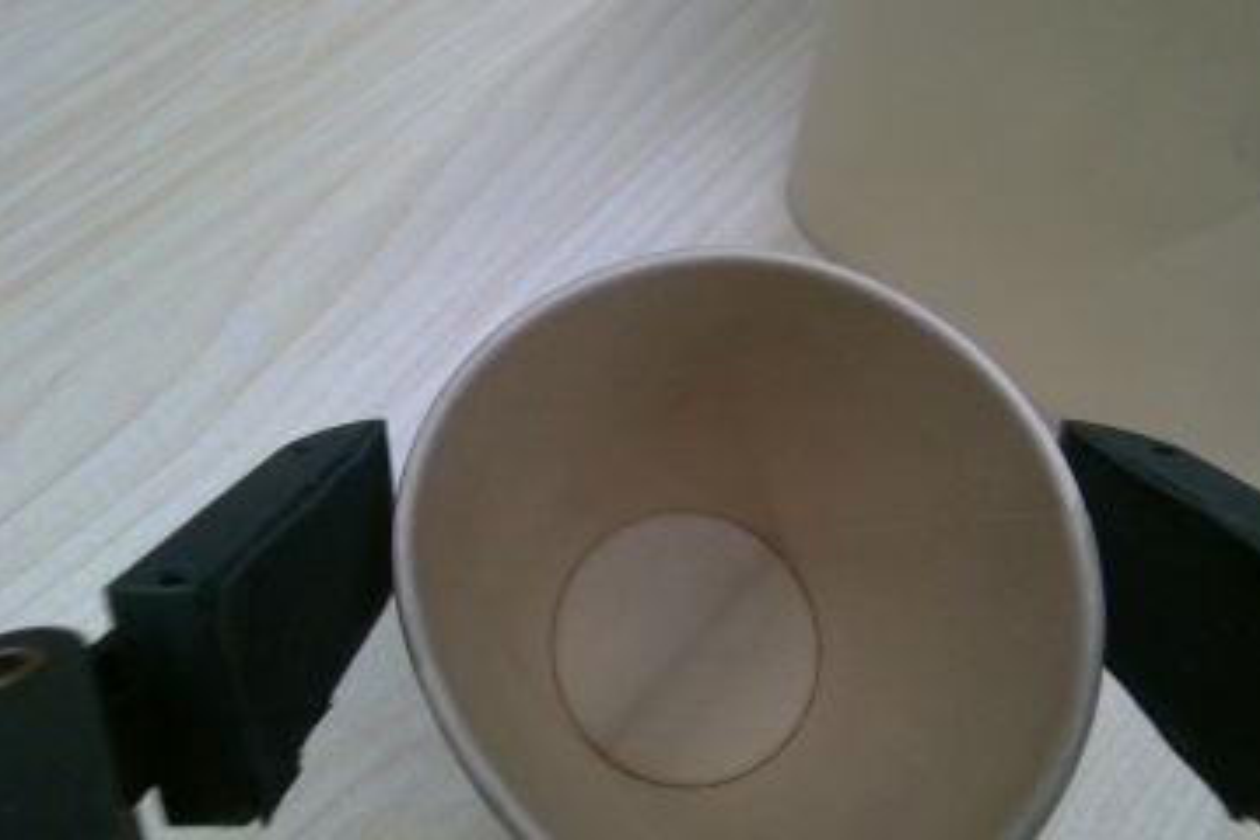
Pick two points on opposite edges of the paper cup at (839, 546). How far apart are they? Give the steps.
Actual size ≈ 6.8 cm
Edges: (400, 546), (1093, 546)
Size in the image = 1093 − 400 = 693 px
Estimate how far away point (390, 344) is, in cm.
18.3
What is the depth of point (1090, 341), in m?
0.153
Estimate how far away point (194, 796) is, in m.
0.063
